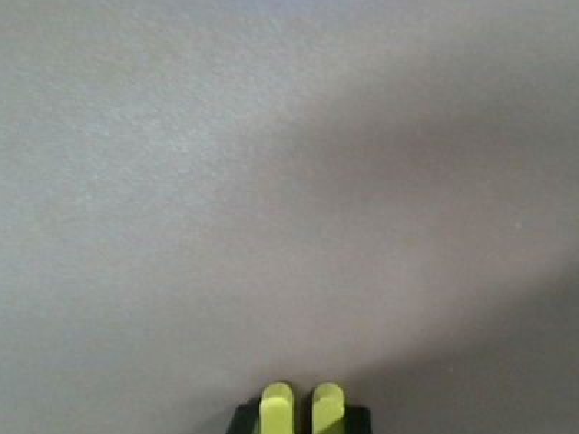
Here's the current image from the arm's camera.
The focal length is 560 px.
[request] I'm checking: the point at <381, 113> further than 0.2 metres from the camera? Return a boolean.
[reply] False
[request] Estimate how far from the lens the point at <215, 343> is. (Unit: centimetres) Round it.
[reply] About 16 centimetres.
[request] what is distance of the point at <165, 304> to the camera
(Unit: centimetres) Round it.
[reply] About 16 centimetres.
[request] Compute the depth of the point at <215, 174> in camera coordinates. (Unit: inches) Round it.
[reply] About 6 inches.
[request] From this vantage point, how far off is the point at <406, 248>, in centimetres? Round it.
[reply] About 14 centimetres.
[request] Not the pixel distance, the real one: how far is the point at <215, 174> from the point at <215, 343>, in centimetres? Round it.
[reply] About 5 centimetres.
